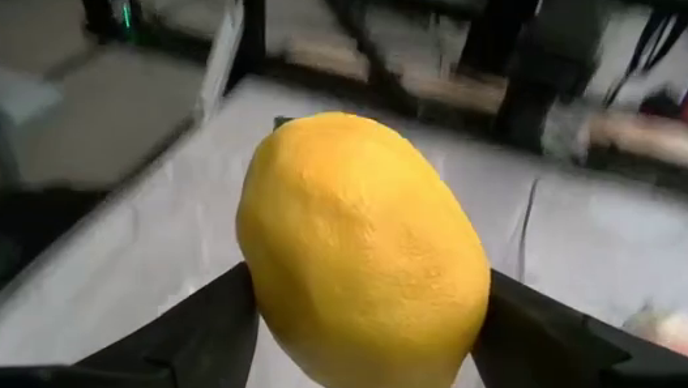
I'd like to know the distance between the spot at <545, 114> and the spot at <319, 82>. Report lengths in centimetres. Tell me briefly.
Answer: The distance from the spot at <545, 114> to the spot at <319, 82> is 31.8 centimetres.
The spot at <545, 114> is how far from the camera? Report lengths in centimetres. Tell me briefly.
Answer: The spot at <545, 114> lies at roughly 51.5 centimetres from the camera.
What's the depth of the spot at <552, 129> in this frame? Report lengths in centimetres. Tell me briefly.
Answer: The spot at <552, 129> is at a depth of 61.2 centimetres.
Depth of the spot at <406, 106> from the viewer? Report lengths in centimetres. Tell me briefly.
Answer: The distance between the lens and the spot at <406, 106> is 61.7 centimetres.
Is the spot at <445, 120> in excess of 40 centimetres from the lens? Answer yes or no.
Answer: yes
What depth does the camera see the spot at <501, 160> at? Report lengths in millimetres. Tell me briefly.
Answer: The spot at <501, 160> lies at roughly 572 millimetres from the camera.
